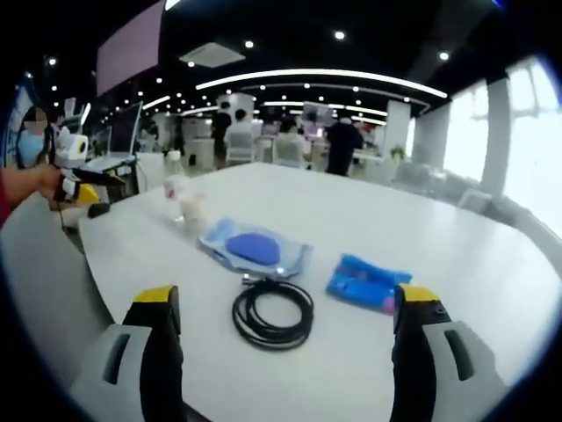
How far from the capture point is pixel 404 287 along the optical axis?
8.5cm

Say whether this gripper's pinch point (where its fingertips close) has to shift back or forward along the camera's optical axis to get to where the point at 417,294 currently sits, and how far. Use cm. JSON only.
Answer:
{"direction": "back", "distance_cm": 5.2}

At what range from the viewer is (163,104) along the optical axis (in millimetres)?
4052

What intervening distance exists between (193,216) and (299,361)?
1.128ft

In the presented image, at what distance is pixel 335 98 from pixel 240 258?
19.844 feet

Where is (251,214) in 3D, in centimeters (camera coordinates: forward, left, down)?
(51.5, 9.3, 2.2)

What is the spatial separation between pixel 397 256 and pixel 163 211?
0.639 m

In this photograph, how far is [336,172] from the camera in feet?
9.372

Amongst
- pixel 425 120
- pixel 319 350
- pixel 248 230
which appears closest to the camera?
pixel 319 350

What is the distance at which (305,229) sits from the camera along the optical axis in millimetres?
463

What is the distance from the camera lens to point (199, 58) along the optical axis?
238.0 cm

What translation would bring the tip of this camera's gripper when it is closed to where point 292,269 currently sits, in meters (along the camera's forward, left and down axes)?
(0.172, -0.002, 0.049)

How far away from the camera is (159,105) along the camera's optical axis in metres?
4.014

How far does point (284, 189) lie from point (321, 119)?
3.044 meters

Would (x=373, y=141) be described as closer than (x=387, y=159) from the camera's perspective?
No

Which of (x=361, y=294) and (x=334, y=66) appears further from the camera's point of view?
(x=334, y=66)

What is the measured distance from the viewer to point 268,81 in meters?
4.530

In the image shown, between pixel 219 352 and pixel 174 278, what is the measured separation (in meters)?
0.154

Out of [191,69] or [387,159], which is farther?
[191,69]

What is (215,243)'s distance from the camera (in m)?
0.349

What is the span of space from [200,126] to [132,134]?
476.3cm

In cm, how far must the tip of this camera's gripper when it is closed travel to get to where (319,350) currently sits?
12.9

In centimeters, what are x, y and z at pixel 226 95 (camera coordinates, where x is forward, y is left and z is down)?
(455.5, 171.6, -326.3)

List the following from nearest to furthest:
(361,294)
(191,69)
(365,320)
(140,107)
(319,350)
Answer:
(319,350)
(365,320)
(361,294)
(140,107)
(191,69)

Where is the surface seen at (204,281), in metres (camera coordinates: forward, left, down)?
(0.263, 0.130, 0.120)

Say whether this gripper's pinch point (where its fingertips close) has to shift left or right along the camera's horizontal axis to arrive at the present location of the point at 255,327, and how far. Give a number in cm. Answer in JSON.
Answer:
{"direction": "left", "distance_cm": 4.7}

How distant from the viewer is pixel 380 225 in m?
0.511
